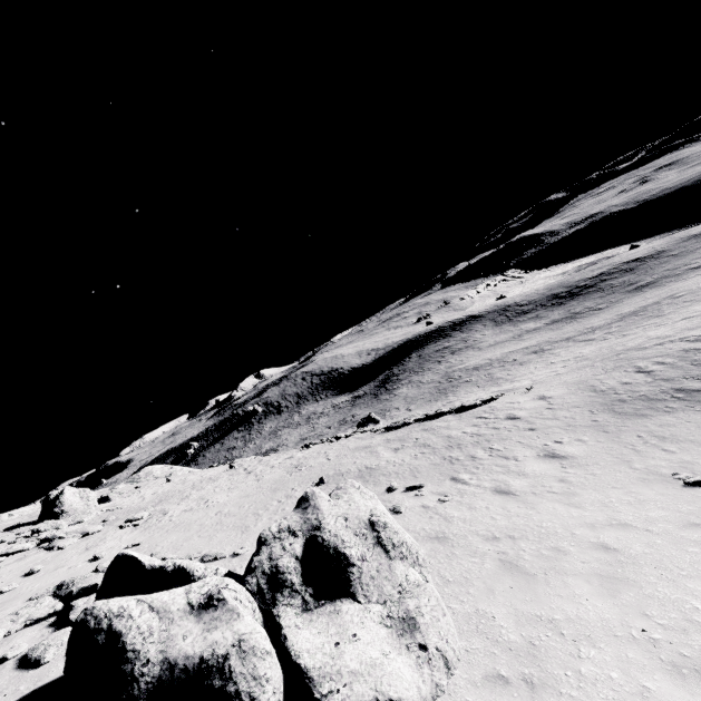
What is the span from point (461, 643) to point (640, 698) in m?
2.41

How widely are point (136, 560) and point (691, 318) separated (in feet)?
113

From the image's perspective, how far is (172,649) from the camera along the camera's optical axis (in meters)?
5.09

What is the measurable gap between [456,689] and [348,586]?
2.16 meters

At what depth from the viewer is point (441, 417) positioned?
25.2 metres

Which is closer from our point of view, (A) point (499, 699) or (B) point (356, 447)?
(A) point (499, 699)

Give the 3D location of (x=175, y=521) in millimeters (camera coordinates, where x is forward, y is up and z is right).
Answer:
(17883, -8631, -8796)

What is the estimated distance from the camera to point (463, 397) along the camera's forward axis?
3957 centimetres

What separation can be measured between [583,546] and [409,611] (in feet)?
15.0

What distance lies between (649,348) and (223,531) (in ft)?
86.7

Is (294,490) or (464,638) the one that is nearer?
(464,638)

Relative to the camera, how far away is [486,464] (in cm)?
1467

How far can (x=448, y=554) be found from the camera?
350 inches

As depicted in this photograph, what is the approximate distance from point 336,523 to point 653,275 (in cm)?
6692

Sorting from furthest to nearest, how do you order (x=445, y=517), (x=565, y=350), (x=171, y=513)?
1. (x=565, y=350)
2. (x=171, y=513)
3. (x=445, y=517)

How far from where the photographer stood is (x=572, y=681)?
4942mm

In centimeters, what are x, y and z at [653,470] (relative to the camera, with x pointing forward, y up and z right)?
(1071, -365, 912)

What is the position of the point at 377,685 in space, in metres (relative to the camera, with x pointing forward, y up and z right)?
(4.97, -4.72, 0.38)

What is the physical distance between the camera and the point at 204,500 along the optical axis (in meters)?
21.0

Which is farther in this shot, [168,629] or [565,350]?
[565,350]

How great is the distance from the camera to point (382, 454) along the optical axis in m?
20.0

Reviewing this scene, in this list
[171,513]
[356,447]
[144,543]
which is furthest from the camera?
[356,447]

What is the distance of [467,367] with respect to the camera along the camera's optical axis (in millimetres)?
52467
